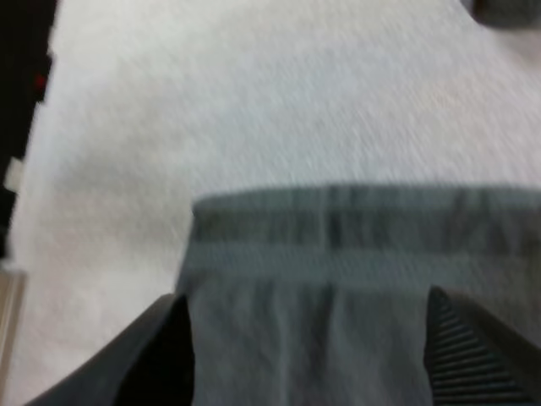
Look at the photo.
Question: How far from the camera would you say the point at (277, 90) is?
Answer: 42.1 centimetres

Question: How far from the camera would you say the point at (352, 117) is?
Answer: 36.8 centimetres

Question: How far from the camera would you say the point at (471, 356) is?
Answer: 9.0 centimetres

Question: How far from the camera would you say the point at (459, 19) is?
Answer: 33.3 centimetres

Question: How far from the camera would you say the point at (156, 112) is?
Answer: 52.1 centimetres

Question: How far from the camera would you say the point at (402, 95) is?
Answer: 34.7 centimetres

